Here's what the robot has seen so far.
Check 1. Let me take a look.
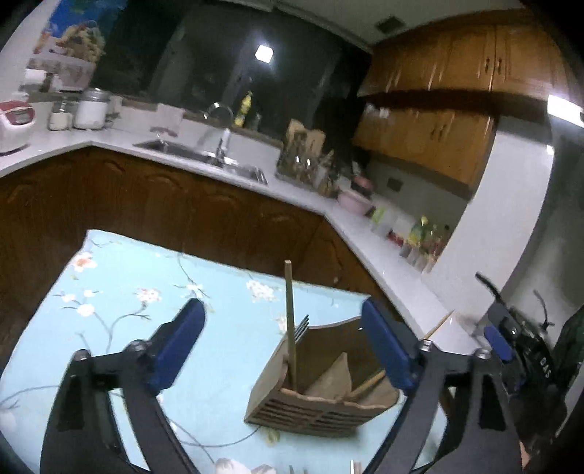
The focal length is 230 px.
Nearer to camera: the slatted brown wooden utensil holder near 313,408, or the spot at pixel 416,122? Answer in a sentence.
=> Of the slatted brown wooden utensil holder near 313,408 and the spot at pixel 416,122, the shallower in depth is the slatted brown wooden utensil holder near 313,408.
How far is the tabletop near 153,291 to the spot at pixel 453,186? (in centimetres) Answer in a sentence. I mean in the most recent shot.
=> The tabletop near 153,291 and the spot at pixel 453,186 sit about 123.6 cm from each other.
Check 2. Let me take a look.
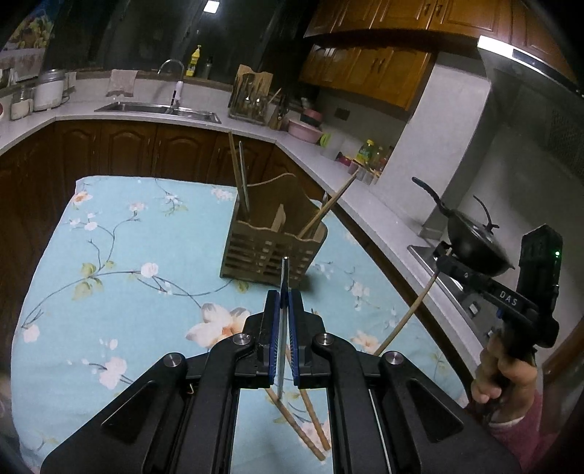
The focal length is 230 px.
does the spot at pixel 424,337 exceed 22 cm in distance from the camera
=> yes
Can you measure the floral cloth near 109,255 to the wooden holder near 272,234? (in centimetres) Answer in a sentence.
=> Measured point to point, the floral cloth near 109,255 and the wooden holder near 272,234 are 28.3 cm apart.
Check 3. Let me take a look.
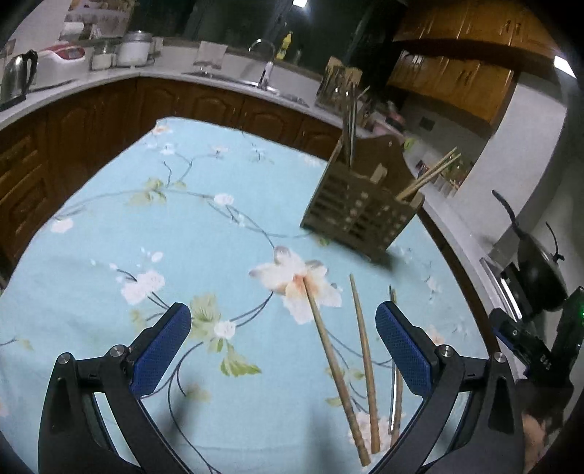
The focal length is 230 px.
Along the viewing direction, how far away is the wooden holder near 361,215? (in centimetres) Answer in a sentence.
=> The distance between the lens and the wooden holder near 361,215 is 31.0 cm.
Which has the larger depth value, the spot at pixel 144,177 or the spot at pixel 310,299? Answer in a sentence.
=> Ranking the spot at pixel 144,177 and the spot at pixel 310,299 by depth, the farther comes out as the spot at pixel 144,177.
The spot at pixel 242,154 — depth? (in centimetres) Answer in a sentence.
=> The spot at pixel 242,154 has a depth from the camera of 46.4 cm.
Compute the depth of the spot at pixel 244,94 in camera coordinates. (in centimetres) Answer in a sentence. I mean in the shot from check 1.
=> The spot at pixel 244,94 is at a depth of 146.5 cm.
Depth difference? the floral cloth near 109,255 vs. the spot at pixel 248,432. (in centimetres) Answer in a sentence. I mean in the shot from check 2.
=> The range offset of the floral cloth near 109,255 beyond the spot at pixel 248,432 is 11.4 cm.
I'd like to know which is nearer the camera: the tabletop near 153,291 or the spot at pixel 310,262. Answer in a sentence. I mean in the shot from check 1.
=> Depth-wise, of the tabletop near 153,291 and the spot at pixel 310,262, the nearer is the tabletop near 153,291.
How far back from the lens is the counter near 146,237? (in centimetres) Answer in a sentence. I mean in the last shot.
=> The range from the camera to the counter near 146,237 is 22.2 cm.
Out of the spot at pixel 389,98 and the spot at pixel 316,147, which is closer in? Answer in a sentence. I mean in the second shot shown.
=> When the spot at pixel 389,98 and the spot at pixel 316,147 are compared by distance to the camera, the closer is the spot at pixel 389,98.
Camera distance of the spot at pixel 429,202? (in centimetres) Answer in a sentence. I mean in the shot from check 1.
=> From where the picture was taken, the spot at pixel 429,202 is about 115.0 cm away.
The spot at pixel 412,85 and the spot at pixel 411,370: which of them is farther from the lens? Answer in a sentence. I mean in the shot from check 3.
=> Of the spot at pixel 412,85 and the spot at pixel 411,370, the one with the larger depth is the spot at pixel 412,85.
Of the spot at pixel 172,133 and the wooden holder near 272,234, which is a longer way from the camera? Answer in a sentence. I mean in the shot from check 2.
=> Ranking the spot at pixel 172,133 and the wooden holder near 272,234 by depth, the farther comes out as the spot at pixel 172,133.
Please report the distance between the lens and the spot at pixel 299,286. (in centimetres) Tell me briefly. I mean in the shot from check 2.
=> The depth of the spot at pixel 299,286 is 42.8 cm.
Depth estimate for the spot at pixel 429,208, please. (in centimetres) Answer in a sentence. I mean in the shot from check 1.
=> From the lens, the spot at pixel 429,208 is about 114.6 cm away.
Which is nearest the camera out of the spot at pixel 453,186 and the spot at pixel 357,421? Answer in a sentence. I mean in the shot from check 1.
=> Of the spot at pixel 453,186 and the spot at pixel 357,421, the lower depth value goes to the spot at pixel 357,421.
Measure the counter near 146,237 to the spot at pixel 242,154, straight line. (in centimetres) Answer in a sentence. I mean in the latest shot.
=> A straight line from the counter near 146,237 to the spot at pixel 242,154 would be 31.2 cm long.
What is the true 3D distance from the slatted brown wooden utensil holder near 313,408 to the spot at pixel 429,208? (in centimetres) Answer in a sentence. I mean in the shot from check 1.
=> distance from the slatted brown wooden utensil holder near 313,408 to the spot at pixel 429,208 is roughly 134.7 cm
